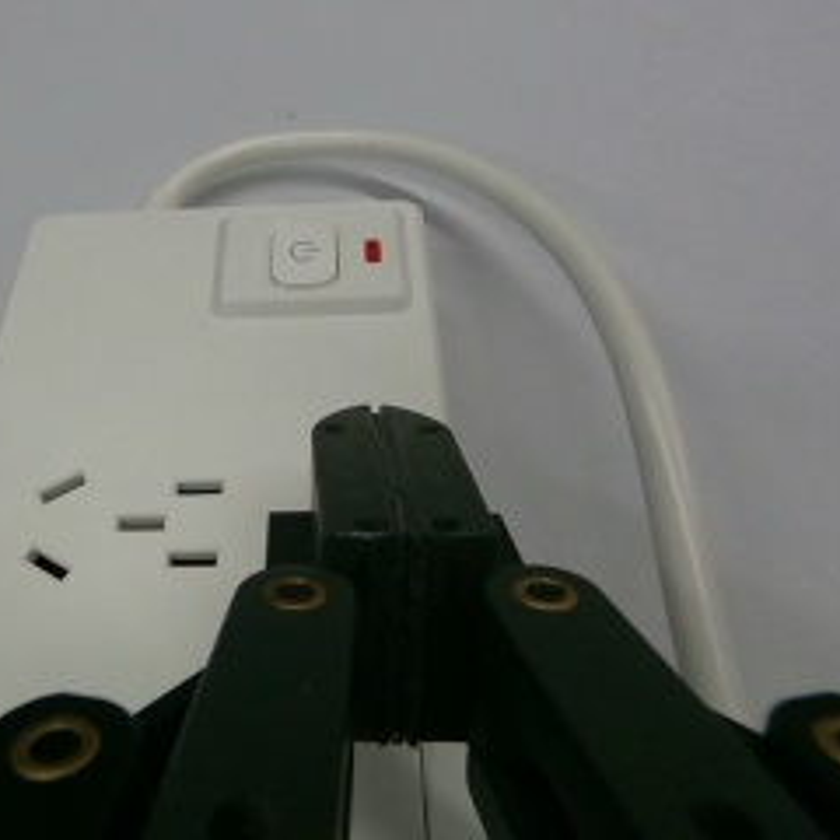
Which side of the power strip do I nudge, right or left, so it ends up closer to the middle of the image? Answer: left
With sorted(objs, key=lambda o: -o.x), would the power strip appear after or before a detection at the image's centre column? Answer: after
